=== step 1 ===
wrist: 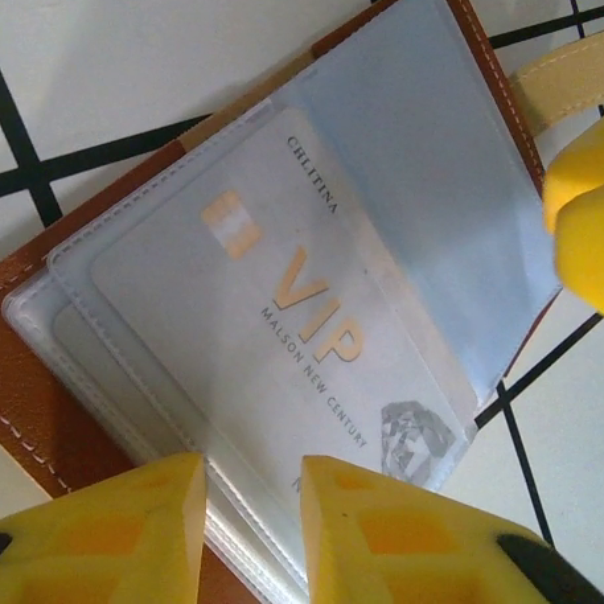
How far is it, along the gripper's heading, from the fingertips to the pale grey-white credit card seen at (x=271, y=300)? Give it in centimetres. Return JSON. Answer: {"estimate_cm": 2.3}
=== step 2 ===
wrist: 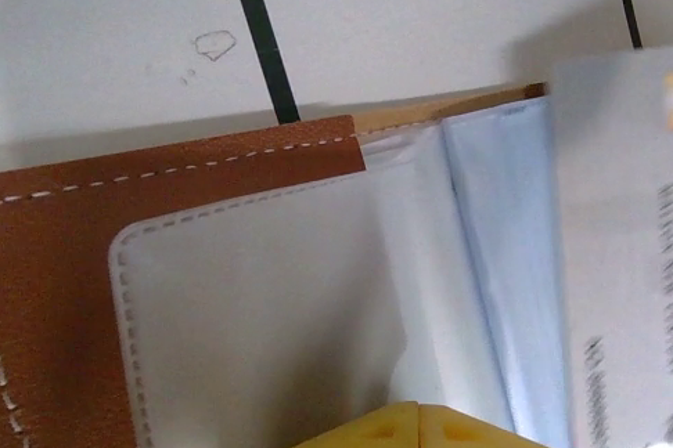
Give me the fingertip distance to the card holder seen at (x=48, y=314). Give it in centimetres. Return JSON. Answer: {"estimate_cm": 5.8}
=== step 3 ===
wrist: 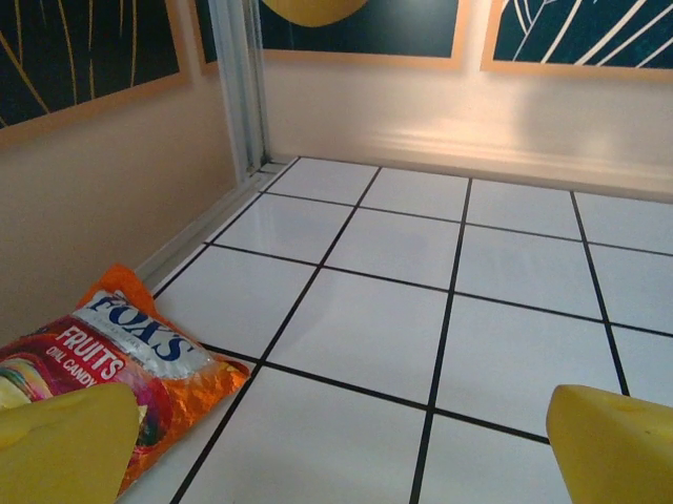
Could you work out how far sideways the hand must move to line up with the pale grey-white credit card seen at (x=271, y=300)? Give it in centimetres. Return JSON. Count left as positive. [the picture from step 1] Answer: {"left_cm": -0.4}
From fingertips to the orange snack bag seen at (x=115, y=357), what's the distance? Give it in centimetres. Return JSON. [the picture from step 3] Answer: {"estimate_cm": 16.0}
